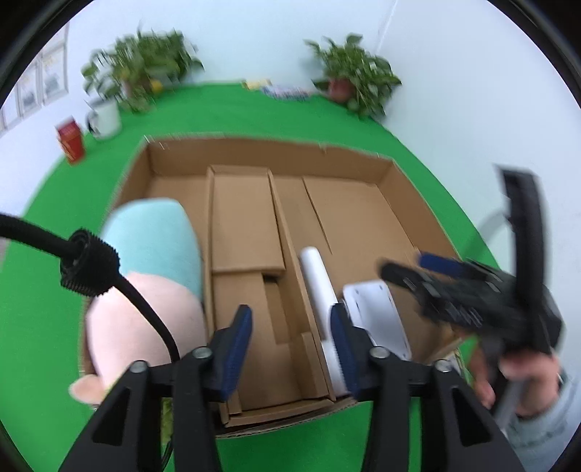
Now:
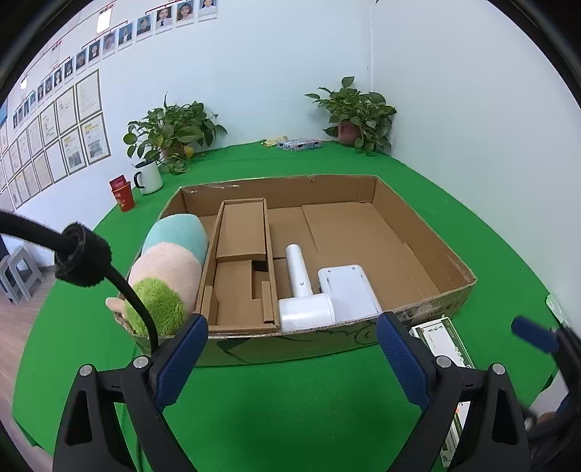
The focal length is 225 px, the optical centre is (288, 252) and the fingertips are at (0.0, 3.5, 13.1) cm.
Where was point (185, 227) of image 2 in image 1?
[168, 235]
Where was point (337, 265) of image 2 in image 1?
[361, 279]
